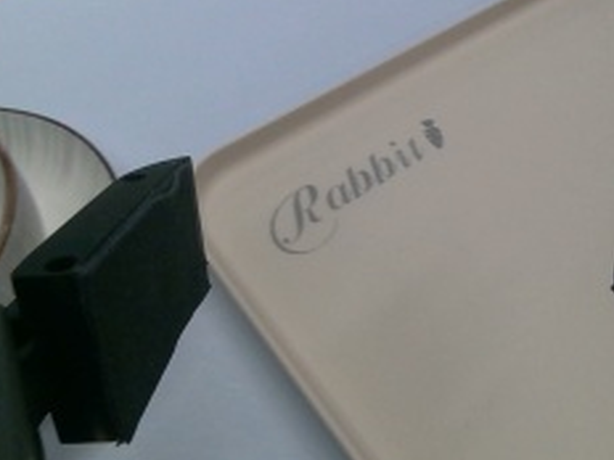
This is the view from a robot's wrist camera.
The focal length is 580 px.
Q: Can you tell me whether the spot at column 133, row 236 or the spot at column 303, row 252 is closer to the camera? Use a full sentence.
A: Between the spot at column 133, row 236 and the spot at column 303, row 252, the lens is nearest to the spot at column 133, row 236.
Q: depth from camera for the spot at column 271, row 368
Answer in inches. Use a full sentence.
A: The distance from the camera to the spot at column 271, row 368 comes out to 8.7 inches.
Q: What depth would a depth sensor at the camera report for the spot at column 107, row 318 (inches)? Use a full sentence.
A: From where the picture was taken, the spot at column 107, row 318 is about 3.1 inches away.
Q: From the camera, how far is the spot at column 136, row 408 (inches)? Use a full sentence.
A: Along the camera's viewing axis, the spot at column 136, row 408 is 3.4 inches out.
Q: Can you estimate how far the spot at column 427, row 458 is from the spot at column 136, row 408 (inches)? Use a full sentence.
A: Taking depth into account, the spot at column 136, row 408 and the spot at column 427, row 458 are 5.4 inches apart.
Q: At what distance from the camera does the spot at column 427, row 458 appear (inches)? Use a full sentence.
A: The spot at column 427, row 458 is at a depth of 7.6 inches.
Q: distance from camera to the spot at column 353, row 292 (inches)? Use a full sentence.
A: The spot at column 353, row 292 has a depth from the camera of 9.2 inches.
